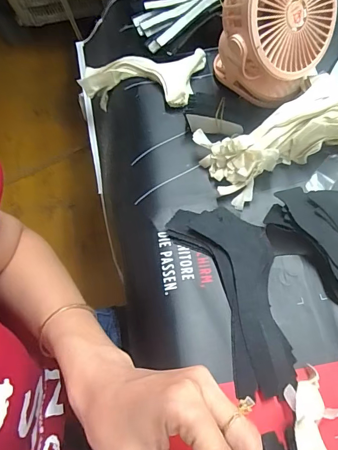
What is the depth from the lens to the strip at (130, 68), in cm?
52.3
